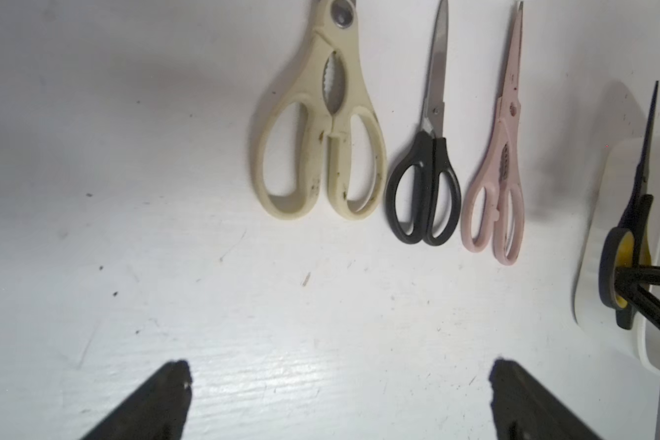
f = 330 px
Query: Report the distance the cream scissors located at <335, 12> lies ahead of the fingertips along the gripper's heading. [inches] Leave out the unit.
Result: 5.7
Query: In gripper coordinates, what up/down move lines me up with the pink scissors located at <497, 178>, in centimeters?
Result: 3.2 down
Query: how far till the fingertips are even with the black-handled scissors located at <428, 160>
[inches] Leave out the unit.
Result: 6.0
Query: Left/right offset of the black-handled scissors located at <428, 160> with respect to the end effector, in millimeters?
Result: 60 right
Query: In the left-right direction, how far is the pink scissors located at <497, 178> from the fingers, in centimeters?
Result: 12.9 right
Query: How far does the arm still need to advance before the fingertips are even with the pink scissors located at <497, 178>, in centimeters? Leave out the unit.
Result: 18.7
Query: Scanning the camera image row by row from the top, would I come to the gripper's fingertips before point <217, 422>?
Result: yes
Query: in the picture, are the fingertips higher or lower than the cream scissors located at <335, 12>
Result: lower
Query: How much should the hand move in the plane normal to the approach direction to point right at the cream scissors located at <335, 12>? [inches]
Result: 0.1 left; 3.4 up
